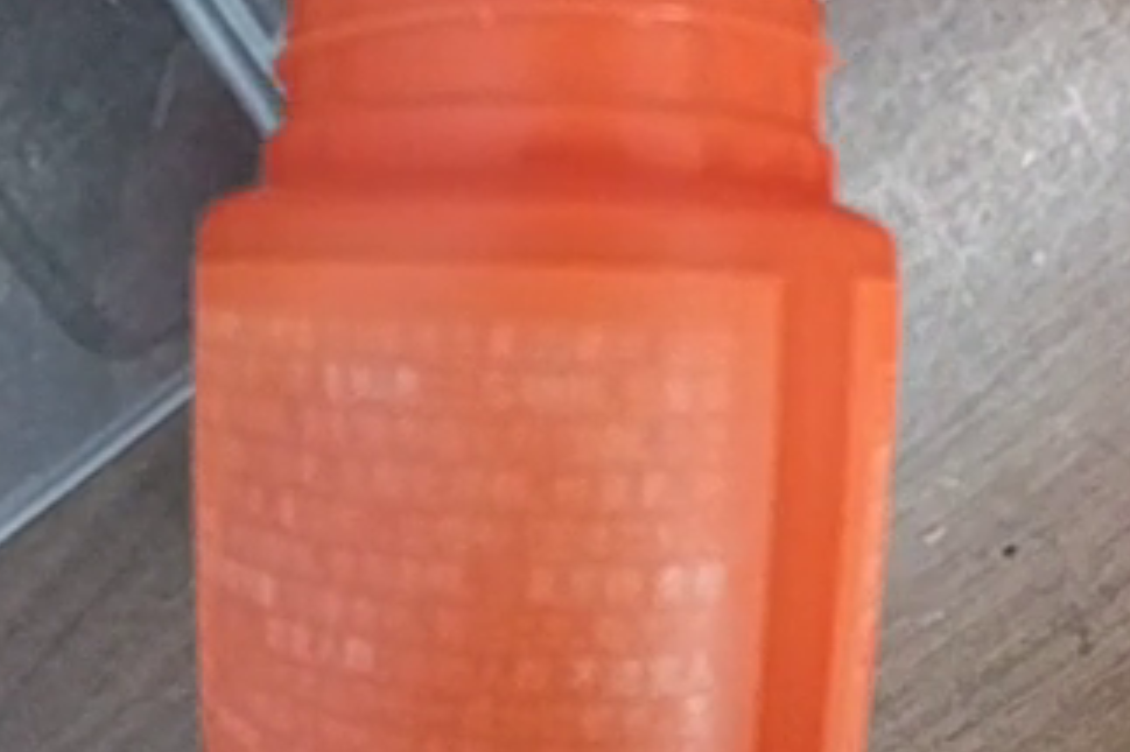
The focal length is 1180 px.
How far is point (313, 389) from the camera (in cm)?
6.8
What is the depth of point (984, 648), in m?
0.183
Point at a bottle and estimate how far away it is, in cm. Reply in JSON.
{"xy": [551, 316], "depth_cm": 6.3}
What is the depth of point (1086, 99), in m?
0.146
